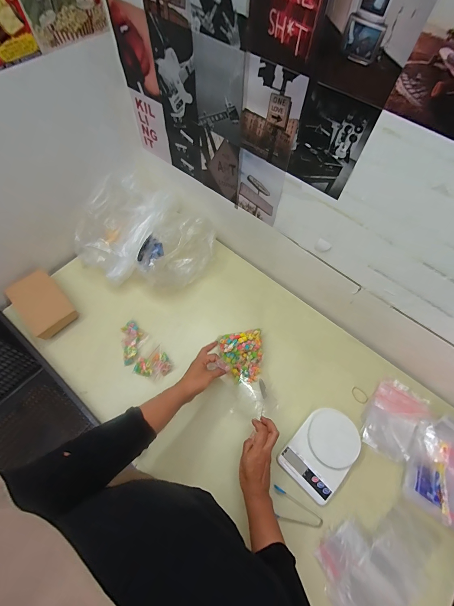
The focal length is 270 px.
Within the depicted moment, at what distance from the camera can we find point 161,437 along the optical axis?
0.650m

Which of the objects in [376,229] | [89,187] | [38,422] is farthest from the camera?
[38,422]

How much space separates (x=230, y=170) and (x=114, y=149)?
38.0 centimetres

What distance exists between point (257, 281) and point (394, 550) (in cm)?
69.2

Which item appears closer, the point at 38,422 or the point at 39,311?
the point at 39,311

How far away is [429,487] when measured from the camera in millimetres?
585

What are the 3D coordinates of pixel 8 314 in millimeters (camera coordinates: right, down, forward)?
(-612, 33, 764)

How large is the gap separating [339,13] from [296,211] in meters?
0.324

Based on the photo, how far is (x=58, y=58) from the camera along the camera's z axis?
566mm

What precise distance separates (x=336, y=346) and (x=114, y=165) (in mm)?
831

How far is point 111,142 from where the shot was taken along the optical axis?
0.773 metres

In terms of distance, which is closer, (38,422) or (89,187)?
(89,187)

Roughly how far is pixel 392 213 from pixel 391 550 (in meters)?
0.664

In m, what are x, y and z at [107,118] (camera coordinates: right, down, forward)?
(-0.319, -0.492, 0.724)

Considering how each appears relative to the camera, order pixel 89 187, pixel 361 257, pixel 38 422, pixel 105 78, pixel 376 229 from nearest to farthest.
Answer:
pixel 376 229
pixel 361 257
pixel 105 78
pixel 89 187
pixel 38 422

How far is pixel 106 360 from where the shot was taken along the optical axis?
725mm

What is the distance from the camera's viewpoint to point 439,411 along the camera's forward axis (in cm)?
65.2

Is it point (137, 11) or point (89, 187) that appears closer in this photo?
point (137, 11)

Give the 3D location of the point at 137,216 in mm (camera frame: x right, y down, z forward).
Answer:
(-281, -271, 856)

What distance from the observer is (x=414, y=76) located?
326 millimetres

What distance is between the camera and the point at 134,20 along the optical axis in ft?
1.754

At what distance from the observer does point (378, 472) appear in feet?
2.011

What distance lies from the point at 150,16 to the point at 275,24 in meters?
0.278
